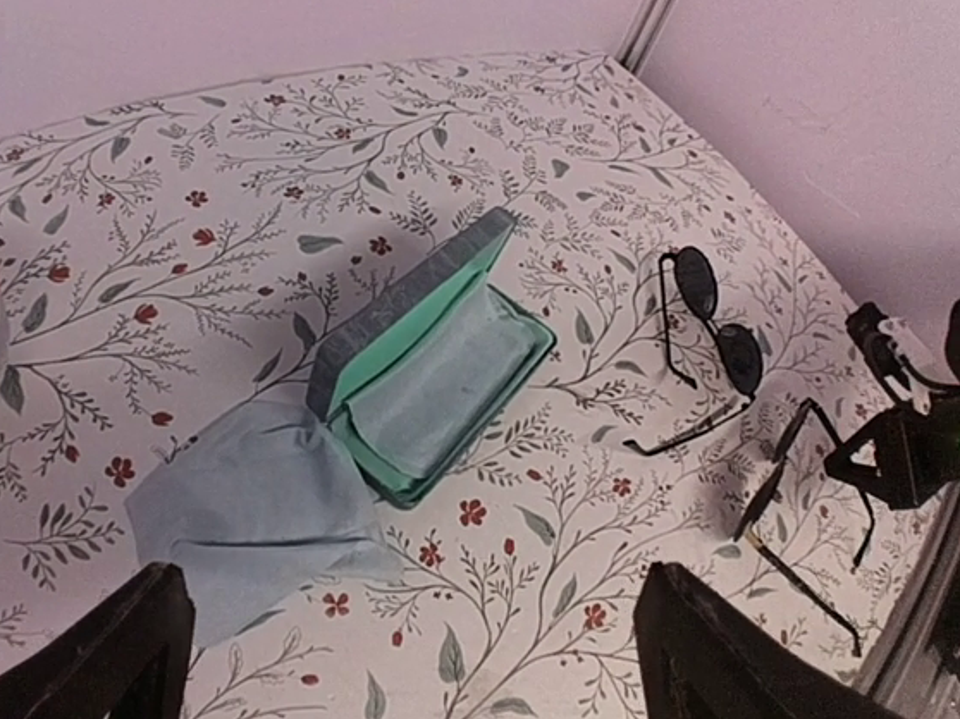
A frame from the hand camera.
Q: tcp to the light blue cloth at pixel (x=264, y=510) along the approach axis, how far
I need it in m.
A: 0.150
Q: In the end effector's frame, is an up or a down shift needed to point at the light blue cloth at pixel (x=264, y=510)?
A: down
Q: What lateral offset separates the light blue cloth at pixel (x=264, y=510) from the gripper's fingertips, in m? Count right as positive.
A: -0.078
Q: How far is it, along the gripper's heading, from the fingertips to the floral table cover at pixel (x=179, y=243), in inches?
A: 11.9
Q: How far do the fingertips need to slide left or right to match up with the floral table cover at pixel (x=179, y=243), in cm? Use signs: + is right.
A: -16.3
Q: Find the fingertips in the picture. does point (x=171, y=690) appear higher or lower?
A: lower
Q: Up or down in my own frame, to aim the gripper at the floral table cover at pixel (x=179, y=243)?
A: down
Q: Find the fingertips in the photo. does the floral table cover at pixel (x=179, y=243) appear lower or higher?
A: higher
